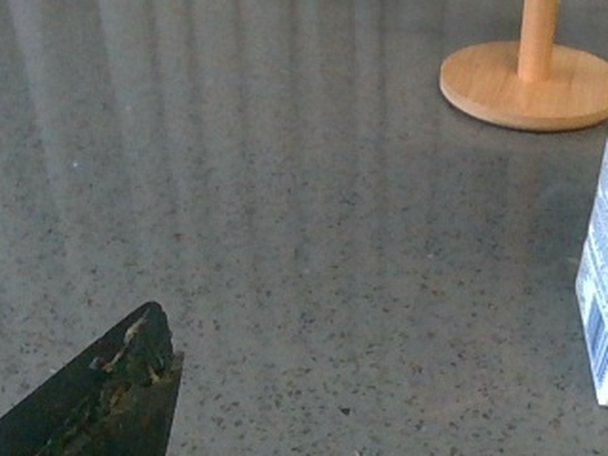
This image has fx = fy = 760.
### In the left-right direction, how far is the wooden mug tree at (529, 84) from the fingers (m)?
0.072 m to the right

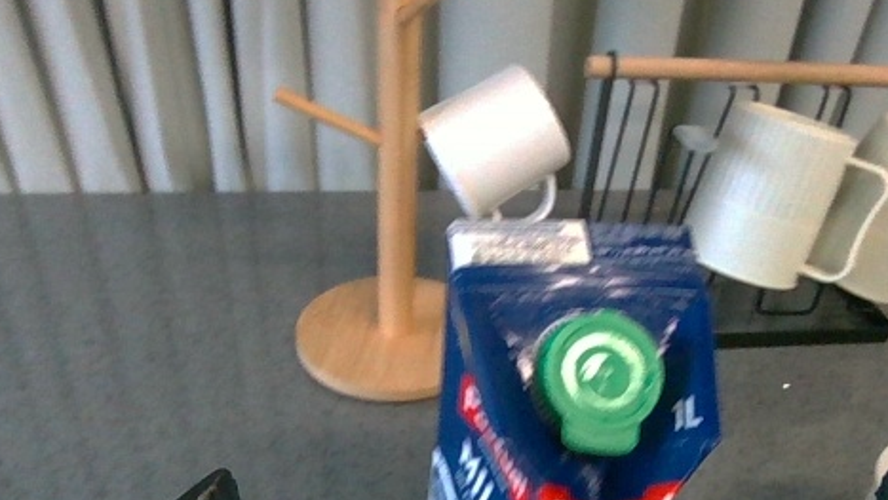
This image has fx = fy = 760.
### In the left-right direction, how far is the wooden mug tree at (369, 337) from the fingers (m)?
0.075 m to the left

